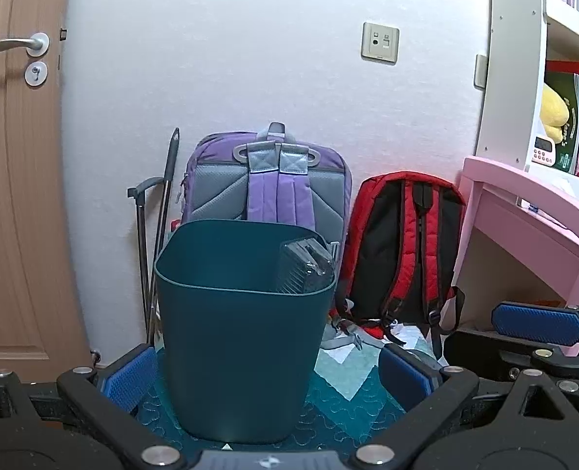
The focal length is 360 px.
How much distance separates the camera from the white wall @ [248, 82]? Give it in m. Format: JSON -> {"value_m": 0.735}
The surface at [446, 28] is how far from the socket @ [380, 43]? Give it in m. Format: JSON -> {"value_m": 0.181}
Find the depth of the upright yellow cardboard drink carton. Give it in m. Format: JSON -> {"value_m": null}
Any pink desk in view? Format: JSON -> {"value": true}
